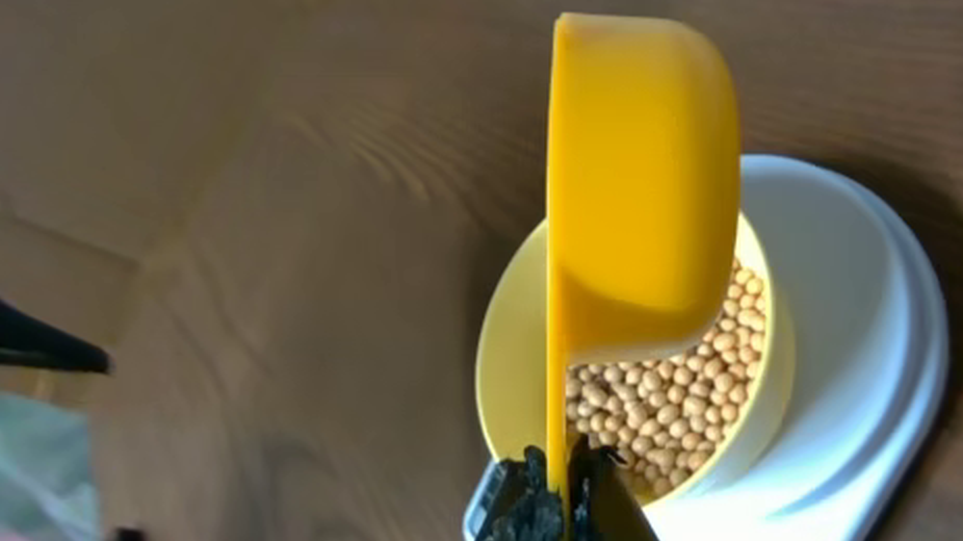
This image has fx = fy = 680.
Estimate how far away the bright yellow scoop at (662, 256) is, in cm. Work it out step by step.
Physical span ≈ 2.7 cm
Opposite edges: (549, 255), (730, 257)
Span in pixels = √((730 − 549)² + (257 − 255)²) = 181 px
Depth = focal length × physical span / span in pixels = 680 × 2.7 / 181 = 10.1 cm
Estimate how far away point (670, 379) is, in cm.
24.2
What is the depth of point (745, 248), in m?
0.211
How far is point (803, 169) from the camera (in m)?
0.251
